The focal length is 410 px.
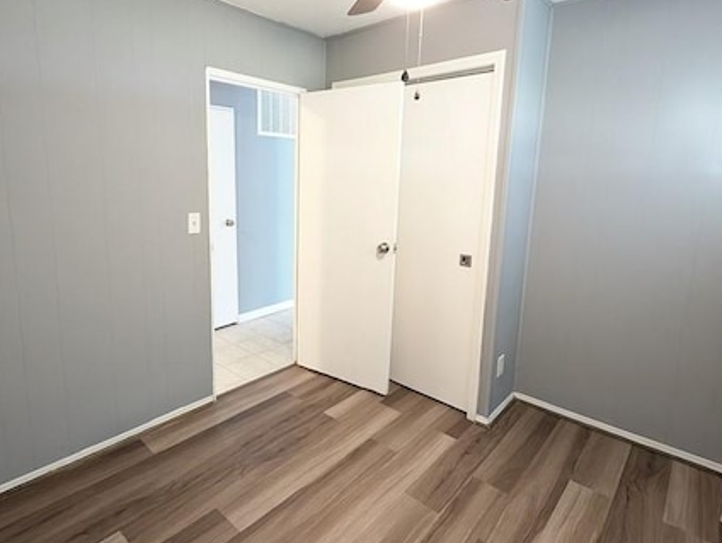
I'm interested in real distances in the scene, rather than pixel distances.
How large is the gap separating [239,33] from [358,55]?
2.62 feet

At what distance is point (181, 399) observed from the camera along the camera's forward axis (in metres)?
2.33

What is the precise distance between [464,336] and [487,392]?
1.06ft

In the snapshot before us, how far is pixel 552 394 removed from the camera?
262cm

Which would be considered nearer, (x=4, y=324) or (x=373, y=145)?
(x=4, y=324)

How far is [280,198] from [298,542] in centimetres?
300

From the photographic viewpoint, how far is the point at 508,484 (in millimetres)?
2056

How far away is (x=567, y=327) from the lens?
2.49 metres

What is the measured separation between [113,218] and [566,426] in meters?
2.65

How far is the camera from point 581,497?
201 centimetres

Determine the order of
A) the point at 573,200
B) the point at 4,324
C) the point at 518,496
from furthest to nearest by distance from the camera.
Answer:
the point at 573,200 > the point at 518,496 > the point at 4,324

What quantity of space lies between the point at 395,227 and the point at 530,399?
134 centimetres

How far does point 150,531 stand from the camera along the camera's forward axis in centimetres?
164

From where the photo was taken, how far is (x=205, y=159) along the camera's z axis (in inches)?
83.8

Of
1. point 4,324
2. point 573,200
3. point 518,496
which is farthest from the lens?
point 573,200

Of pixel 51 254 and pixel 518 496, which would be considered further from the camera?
pixel 518 496

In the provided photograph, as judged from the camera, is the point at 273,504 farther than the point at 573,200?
No

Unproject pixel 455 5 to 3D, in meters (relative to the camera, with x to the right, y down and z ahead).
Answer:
(0.50, -1.44, 2.14)

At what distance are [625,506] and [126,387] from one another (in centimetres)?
235

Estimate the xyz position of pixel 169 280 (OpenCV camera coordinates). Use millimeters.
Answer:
(-1029, 34, 2104)

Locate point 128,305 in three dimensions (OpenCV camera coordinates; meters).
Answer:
(-1.17, 0.16, 1.96)

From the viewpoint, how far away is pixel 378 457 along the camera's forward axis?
2.17 m

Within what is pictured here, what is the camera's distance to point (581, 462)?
224 centimetres
